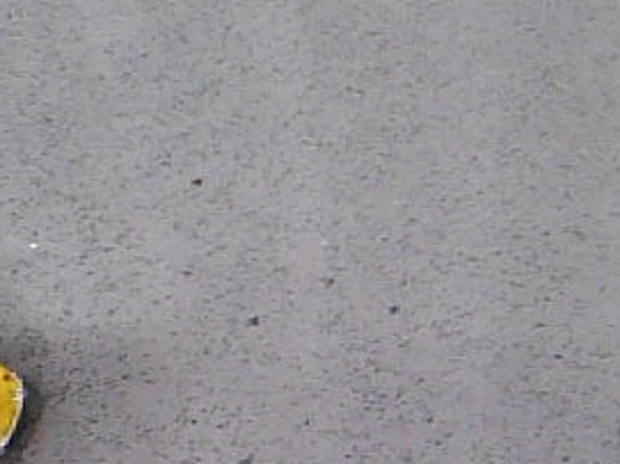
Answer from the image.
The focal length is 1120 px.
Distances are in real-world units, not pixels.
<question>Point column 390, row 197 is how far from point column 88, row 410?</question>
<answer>17.0 cm.</answer>
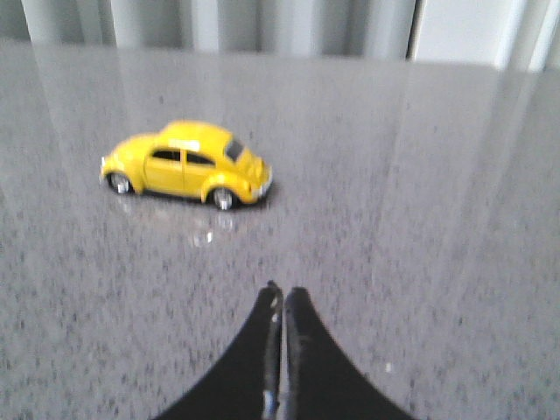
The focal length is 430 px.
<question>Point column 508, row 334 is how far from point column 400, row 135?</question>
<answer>22.8 cm.</answer>
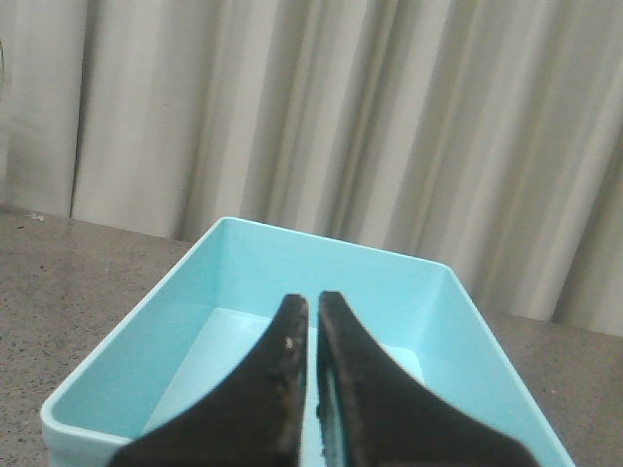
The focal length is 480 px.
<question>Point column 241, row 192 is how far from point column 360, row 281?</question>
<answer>24.1 cm.</answer>
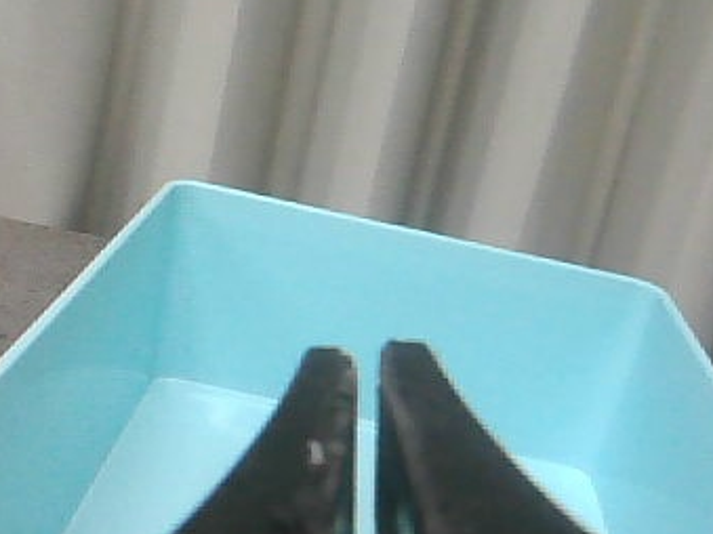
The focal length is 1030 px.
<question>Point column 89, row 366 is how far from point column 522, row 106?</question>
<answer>36.8 cm.</answer>
